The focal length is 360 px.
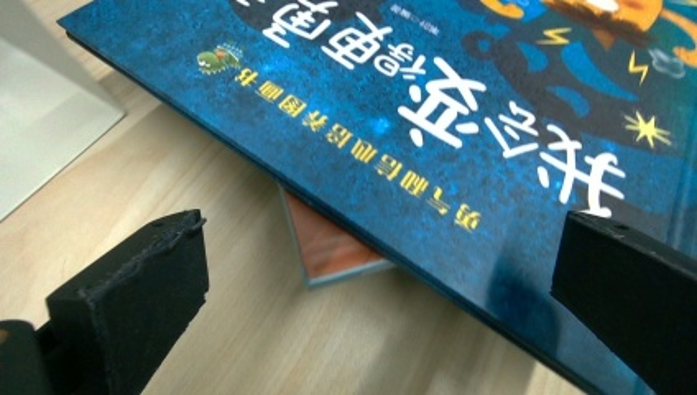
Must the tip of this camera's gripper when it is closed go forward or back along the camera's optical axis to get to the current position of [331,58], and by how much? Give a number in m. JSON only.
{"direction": "forward", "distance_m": 0.019}

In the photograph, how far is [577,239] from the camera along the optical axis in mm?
79

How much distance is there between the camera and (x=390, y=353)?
13.0 cm

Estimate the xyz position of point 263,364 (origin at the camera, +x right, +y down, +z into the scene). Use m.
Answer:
(-0.029, 0.057, 0.123)

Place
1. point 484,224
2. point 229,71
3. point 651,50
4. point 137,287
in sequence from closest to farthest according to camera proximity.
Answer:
point 137,287 → point 484,224 → point 229,71 → point 651,50

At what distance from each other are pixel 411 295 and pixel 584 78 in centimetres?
11.7

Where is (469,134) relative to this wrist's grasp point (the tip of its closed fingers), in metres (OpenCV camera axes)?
(0.030, -0.028, 0.004)

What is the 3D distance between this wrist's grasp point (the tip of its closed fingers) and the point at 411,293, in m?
0.04

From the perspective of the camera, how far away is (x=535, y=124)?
0.13 meters

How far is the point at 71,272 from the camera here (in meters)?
0.13

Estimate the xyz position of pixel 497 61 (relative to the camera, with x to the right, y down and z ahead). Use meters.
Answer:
(0.062, -0.057, 0.148)

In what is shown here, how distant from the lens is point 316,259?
0.10 m

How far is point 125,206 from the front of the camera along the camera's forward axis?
0.14 metres

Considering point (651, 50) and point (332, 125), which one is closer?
point (332, 125)

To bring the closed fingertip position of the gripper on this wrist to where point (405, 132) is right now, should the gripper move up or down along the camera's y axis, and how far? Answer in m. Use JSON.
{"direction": "up", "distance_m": 0.028}

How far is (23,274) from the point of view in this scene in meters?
0.12

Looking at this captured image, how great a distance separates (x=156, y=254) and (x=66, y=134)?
12.1cm

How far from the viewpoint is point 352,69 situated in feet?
0.43

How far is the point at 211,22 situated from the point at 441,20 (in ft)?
0.32

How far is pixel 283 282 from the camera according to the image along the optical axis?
0.14 metres

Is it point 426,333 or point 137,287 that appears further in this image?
point 426,333

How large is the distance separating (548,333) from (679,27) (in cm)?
19.2

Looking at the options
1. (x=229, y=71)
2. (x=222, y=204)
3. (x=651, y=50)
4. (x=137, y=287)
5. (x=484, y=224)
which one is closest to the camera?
(x=137, y=287)

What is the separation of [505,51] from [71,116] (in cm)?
18.8

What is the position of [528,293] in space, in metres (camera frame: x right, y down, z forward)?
(0.046, 0.024, 0.090)

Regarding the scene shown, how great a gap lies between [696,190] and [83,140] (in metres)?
0.23

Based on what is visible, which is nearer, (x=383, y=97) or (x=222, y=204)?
(x=383, y=97)
